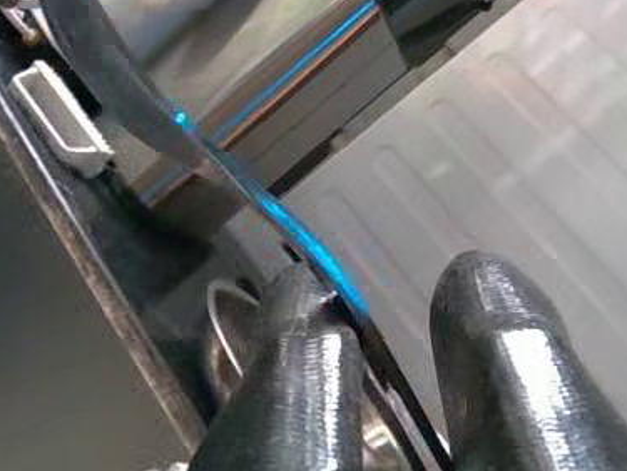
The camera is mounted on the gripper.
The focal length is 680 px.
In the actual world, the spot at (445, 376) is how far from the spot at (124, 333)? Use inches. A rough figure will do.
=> Approximately 11 inches.
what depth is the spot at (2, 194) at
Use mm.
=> Close to 390 millimetres.
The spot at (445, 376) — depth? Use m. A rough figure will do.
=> Roughly 0.08 metres.
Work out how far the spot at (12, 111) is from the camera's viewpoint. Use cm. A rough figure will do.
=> Around 42 centimetres.
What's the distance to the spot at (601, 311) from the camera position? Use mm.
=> The depth is 649 millimetres.
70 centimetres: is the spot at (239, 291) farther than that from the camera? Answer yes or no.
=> No
